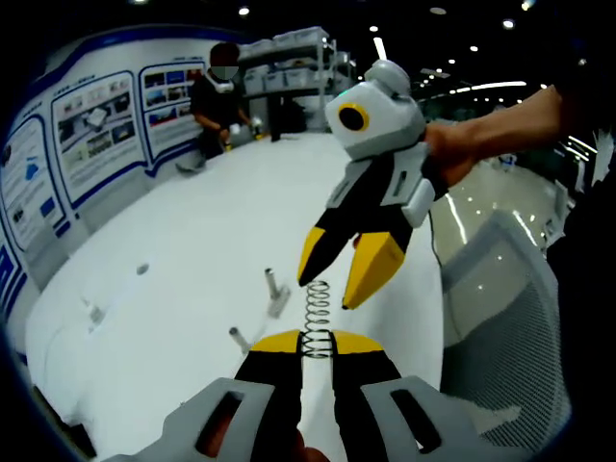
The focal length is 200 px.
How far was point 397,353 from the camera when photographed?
21.8 centimetres

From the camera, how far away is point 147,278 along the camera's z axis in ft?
1.082

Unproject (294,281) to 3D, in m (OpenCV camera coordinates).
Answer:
(-0.028, 0.075, 0.330)

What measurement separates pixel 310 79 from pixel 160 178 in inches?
81.58

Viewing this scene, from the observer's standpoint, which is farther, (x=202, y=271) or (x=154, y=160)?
(x=154, y=160)

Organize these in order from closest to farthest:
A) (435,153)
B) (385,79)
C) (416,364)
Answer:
1. (385,79)
2. (435,153)
3. (416,364)

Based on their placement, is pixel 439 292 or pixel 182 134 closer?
pixel 439 292

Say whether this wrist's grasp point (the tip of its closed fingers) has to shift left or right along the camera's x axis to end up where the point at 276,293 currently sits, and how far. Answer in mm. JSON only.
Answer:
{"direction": "left", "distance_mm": 56}

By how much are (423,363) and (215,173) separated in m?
0.989

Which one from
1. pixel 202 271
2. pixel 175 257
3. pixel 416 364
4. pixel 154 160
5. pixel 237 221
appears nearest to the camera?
pixel 416 364

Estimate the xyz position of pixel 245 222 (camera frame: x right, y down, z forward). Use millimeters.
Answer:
(-159, -32, 481)

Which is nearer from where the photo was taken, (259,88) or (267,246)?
(267,246)

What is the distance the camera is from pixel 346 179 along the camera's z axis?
0.597 feet

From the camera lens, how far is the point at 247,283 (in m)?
0.329

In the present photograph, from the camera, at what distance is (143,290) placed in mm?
304

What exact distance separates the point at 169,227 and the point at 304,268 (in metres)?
0.527

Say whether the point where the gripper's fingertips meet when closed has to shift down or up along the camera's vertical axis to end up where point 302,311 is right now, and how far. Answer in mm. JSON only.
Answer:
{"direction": "down", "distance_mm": 51}

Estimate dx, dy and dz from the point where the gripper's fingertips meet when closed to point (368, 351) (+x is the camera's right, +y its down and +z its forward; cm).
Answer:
(2.2, -0.6, -3.6)

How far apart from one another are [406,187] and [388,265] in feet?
0.179

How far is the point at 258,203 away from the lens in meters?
0.561

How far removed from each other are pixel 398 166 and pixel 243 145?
1.492 m

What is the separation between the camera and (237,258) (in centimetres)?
37.9

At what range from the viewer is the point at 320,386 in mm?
193

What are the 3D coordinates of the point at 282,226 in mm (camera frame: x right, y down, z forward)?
(-65, -21, 460)

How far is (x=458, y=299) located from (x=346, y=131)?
1.074ft

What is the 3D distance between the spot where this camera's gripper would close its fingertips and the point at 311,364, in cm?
14.3

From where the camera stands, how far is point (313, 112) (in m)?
2.046
